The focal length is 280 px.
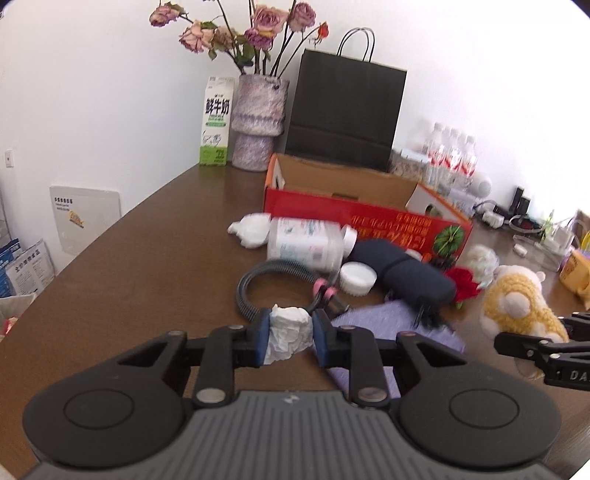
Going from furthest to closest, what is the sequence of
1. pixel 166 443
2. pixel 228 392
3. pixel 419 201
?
pixel 419 201 > pixel 228 392 > pixel 166 443

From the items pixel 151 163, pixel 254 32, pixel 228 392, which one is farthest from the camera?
pixel 151 163

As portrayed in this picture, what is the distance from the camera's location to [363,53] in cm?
60.4

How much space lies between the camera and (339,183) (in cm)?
57.6

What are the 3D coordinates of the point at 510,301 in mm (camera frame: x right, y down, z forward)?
(176, 44, 168)

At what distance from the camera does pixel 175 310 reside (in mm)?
236

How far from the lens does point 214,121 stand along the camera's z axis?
62.7cm

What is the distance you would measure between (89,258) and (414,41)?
90.0cm

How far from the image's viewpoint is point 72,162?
77.5cm

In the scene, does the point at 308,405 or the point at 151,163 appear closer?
the point at 308,405

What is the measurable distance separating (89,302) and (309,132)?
58.0 centimetres

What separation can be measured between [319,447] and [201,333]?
0.198 m

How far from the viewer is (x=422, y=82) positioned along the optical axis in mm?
626

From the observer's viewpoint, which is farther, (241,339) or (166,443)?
(241,339)

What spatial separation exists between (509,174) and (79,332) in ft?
3.756

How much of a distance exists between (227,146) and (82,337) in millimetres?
620

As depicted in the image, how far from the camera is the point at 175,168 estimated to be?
2.592 ft

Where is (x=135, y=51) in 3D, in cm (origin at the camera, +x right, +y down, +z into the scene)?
(-49.4, -61.6, 59.8)

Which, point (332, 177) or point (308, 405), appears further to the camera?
point (332, 177)

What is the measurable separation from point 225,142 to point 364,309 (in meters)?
0.582

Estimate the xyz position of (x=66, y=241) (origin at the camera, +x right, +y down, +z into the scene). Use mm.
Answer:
(-1031, -26, 944)

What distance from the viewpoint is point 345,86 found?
0.568 m

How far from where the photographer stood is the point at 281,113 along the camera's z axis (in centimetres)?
62.4
